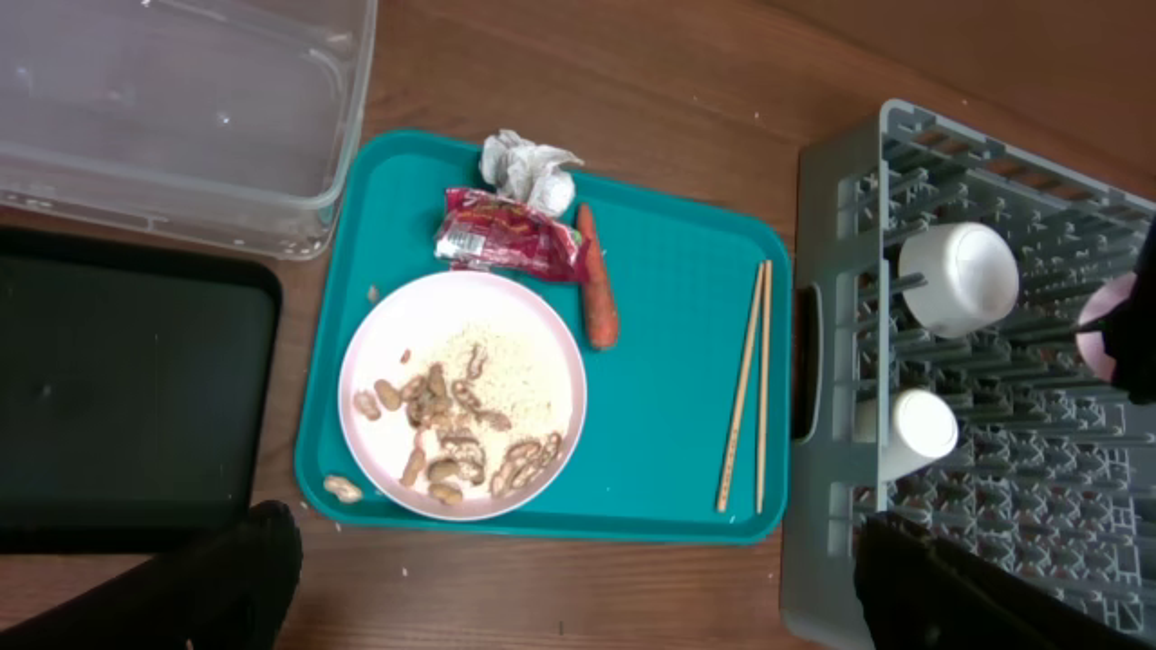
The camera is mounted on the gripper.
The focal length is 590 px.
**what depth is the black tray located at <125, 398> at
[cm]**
About 38.3 cm.

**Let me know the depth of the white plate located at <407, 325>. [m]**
About 0.444 m.

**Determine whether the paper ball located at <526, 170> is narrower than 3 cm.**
No.

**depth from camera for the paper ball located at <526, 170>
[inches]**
About 17.7 in.

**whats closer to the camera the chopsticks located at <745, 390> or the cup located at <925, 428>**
The cup.

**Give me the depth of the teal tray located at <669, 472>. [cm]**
About 51.1 cm.

